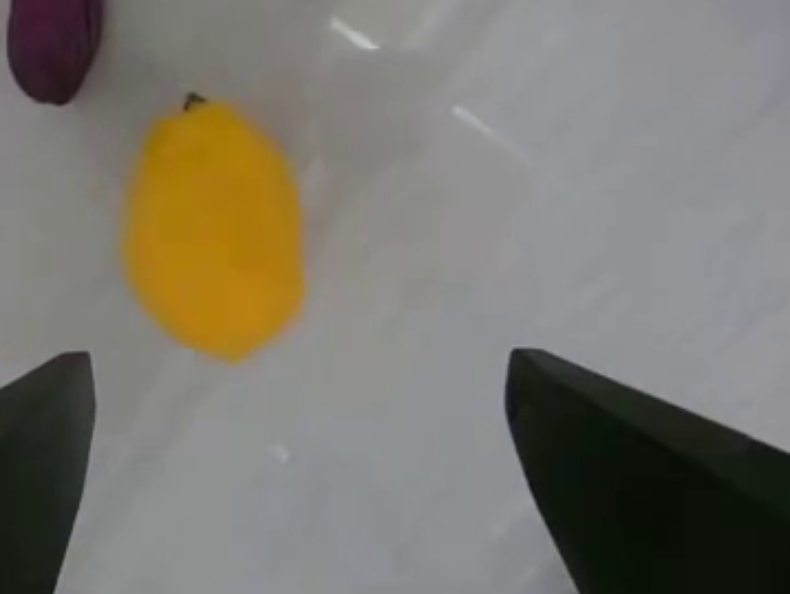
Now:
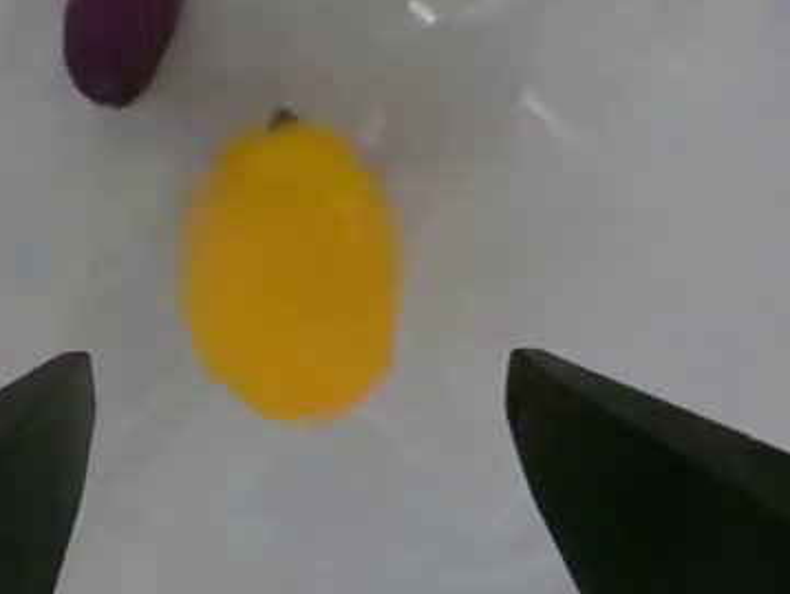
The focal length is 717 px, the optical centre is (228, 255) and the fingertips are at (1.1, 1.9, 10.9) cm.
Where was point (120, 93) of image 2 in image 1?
[58, 89]
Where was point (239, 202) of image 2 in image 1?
[163, 172]
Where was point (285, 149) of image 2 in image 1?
[198, 124]
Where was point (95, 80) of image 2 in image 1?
[36, 79]
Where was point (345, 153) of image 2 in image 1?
[247, 125]
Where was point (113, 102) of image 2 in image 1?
[54, 100]
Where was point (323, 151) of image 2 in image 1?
[228, 123]
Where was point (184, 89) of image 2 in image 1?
[117, 95]
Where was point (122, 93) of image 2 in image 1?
[60, 89]
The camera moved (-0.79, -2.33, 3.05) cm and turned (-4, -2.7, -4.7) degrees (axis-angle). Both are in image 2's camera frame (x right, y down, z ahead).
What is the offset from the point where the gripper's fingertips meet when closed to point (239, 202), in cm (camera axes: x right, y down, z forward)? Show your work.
In image 1: (163, 172)
Lens distortion: small
Without the rotation = (163, 172) rotated by (4, 2.7, 4.7) degrees = (206, 117)
Disparity in y = 117 − 202 = -85 px
Pixels from centre = 117 − 255 = -138 px
Depth = (focal length × move down − pixels from centre × move ahead) ÷ disparity = (717 × (-2.33) − (-138) × 3.05) ÷ (-85) = (-1670.61 − (-420.9)) ÷ (-85) = -1249.71 ÷ (-85) = 14.7 cm
Right of the camera = (x − centre x) × depth ÷ focal length = (239 − 228) × 14.7 ÷ 717 = 0.2 cm
Down from the camera = (y − centre y) × depth ÷ focal length = (202 − 255) × 14.7 ÷ 717 = -1.1 cm
Offset = (right, down, depth) − fingertips = (0.2, -1.1, 14.7) − (1.1, 1.9, 10.9) = (-0.9, -3.0, 3.8) cm
Between the fingers? no
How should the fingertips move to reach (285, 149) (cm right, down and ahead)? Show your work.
In image 1: (198, 124)
Lens distortion: small
Without the rotation = (198, 124) rotated by (4, 2.7, 4.7) degrees = (245, 71)
Disparity in y = 71 − 149 = -78 px
Pixels from centre = 71 − 255 = -184 px
Depth = (focal length × move down − pixels from centre × move ahead) ÷ disparity = (717 × (-2.33) − (-184) × 3.05) ÷ (-78) = (-1670.61 − (-561.2)) ÷ (-78) = -1109.41 ÷ (-78) = 14.2 cm
Right of the camera = (x − centre x) × depth ÷ focal length = (285 − 228) × 14.2 ÷ 717 = 1.1 cm
Down from the camera = (y − centre y) × depth ÷ focal length = (149 − 255) × 14.2 ÷ 717 = -2.1 cm
Offset = (right, down, depth) − fingertips = (1.1, -2.1, 14.2) − (1.1, 1.9, 10.9) = (0.0, -4.0, 3.3) cm
Between the fingers? no
